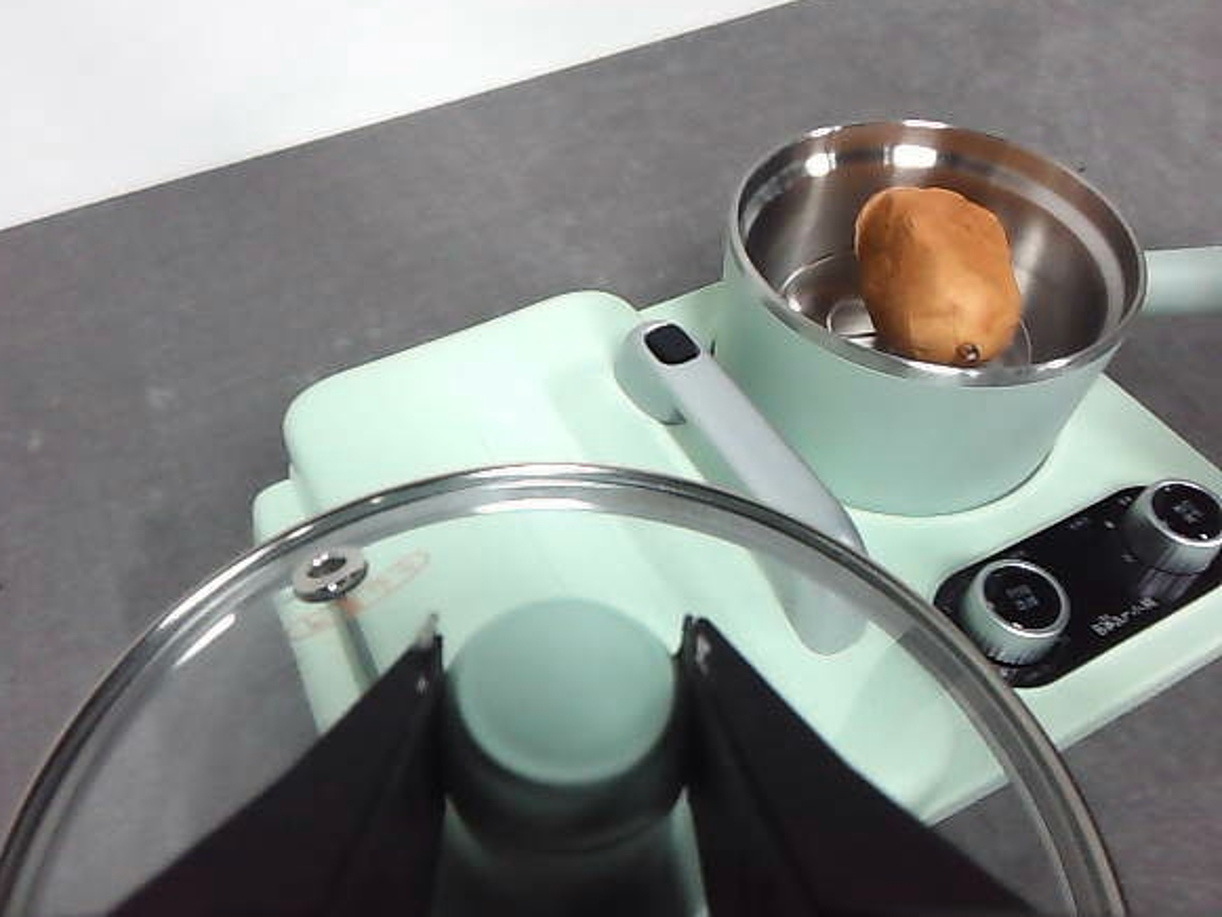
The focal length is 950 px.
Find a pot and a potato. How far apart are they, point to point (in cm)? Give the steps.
Pot: at (901, 434), depth ~ 35.7 cm
Potato: at (934, 255), depth ~ 37.3 cm
Offset across the image ~ 7.2 cm
Depth offset = 37.3 - 35.7 = 1.6 cm
Distance = sqrt(offset across the image**2 + depth offset**2) = sqrt(7.2**2 + 1.6**2) = 7.4 cm
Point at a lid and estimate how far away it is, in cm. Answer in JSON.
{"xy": [560, 577], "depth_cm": 19.6}
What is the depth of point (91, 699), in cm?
16.0
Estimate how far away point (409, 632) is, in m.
0.18
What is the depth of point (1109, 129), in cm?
67.1
